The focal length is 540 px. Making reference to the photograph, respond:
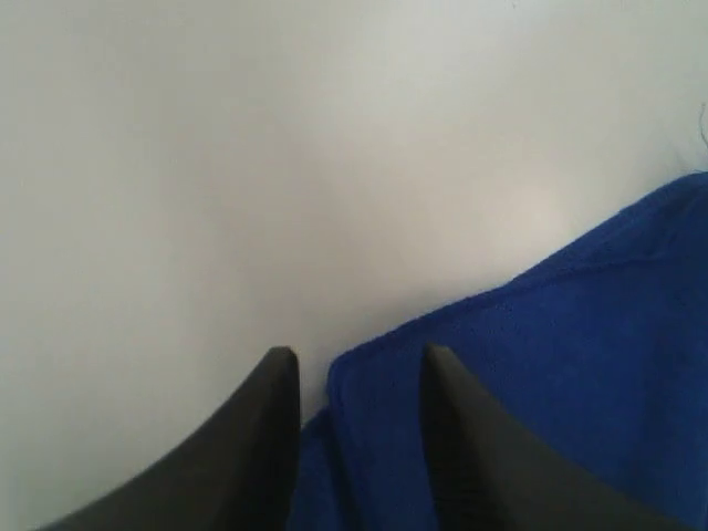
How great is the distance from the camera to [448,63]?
0.242 m

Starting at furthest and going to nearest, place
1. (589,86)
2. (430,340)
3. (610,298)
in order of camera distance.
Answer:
(589,86) → (610,298) → (430,340)

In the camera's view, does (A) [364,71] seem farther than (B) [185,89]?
Yes

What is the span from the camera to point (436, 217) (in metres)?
0.211

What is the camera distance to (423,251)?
20.3 cm

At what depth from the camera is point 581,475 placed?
2.85 inches

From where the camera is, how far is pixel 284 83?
8.20 inches

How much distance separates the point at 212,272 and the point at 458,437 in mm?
99

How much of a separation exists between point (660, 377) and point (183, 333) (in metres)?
0.184

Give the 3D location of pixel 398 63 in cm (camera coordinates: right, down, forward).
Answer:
(2.0, -7.5, 23.2)

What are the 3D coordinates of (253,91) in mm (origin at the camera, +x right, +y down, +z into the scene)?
(-36, -55, 202)

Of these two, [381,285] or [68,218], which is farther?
[381,285]

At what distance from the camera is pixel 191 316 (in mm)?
166

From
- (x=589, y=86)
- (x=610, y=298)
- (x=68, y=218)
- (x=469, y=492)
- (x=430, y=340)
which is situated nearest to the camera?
(x=469, y=492)

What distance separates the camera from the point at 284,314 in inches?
6.93

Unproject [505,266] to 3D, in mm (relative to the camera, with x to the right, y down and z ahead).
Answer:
(60, 10, 214)

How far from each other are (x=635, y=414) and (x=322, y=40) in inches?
7.46

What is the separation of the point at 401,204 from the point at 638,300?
0.363 feet

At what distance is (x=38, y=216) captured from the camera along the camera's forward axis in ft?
0.530

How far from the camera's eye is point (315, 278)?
0.184m

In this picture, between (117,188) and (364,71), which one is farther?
(364,71)

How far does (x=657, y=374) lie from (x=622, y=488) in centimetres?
17.6

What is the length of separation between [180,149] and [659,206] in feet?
0.700
